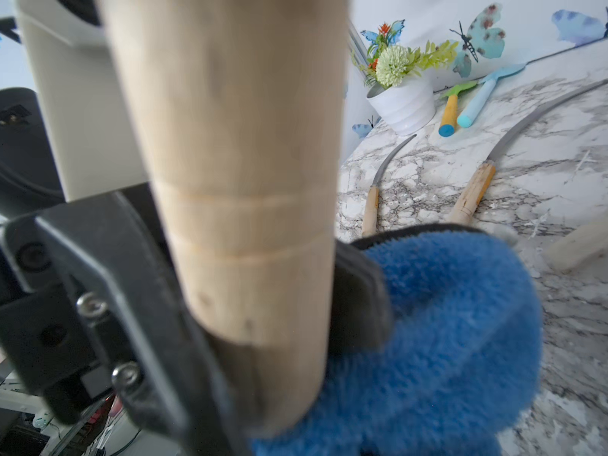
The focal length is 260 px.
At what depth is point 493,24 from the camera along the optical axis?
1.612 ft

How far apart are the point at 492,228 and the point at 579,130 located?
0.15m

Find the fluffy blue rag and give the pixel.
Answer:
(448, 336)

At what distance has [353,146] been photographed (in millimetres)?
813

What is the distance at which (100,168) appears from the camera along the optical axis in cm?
9.3

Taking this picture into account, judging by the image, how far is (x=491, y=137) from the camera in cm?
40.2

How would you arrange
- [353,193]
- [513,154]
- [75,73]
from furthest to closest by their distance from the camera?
[353,193]
[513,154]
[75,73]

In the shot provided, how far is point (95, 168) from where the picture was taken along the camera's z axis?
0.09m

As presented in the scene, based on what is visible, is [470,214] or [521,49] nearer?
[470,214]

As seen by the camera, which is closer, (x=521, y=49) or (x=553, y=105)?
(x=553, y=105)

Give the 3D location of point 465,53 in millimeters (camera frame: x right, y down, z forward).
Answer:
(355, -359, 562)

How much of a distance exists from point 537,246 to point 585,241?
0.04 meters

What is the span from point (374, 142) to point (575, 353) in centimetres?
57.7

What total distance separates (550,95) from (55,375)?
1.881 ft

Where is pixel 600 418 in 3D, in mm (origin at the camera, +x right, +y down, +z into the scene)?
(194, 116, 170)

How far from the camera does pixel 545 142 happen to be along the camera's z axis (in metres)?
0.33

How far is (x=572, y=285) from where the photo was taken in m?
0.22

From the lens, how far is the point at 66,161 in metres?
0.09
